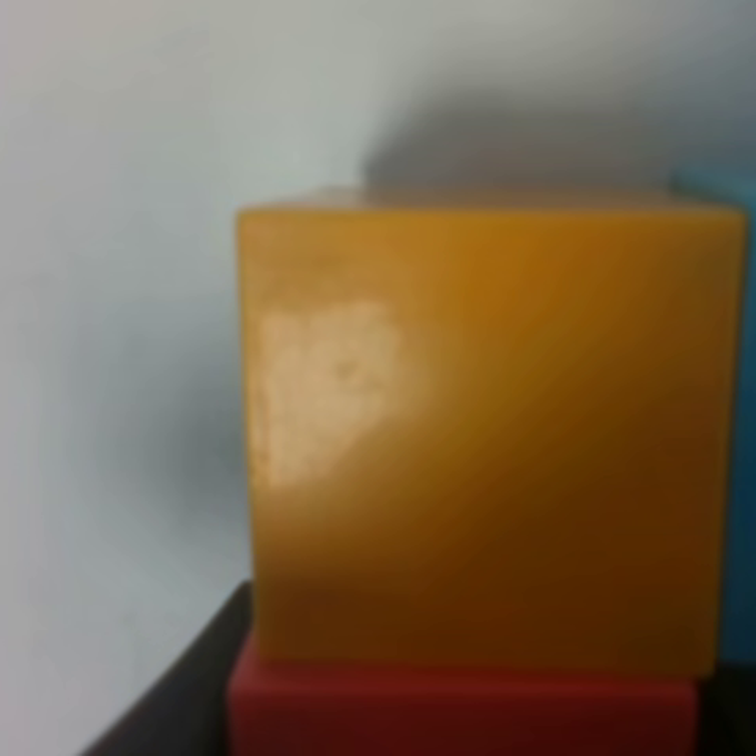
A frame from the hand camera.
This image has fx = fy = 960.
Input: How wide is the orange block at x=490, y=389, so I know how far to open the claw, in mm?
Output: 40 millimeters
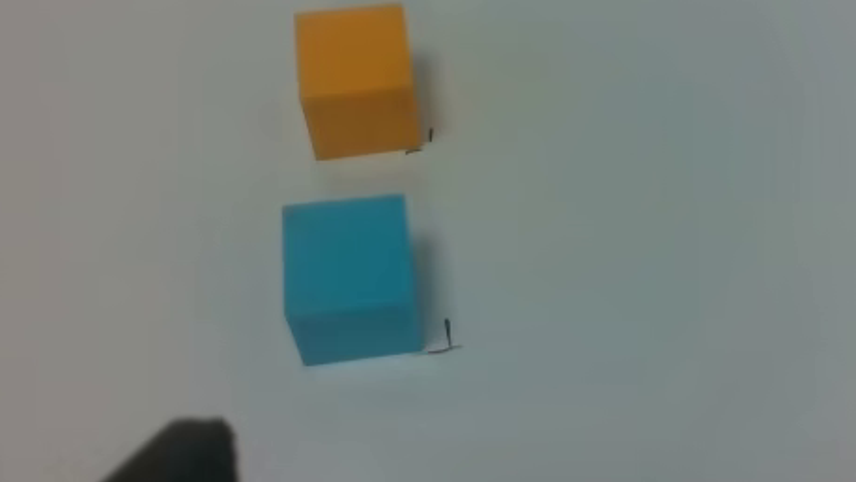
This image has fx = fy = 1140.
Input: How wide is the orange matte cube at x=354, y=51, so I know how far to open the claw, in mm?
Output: 39 millimeters
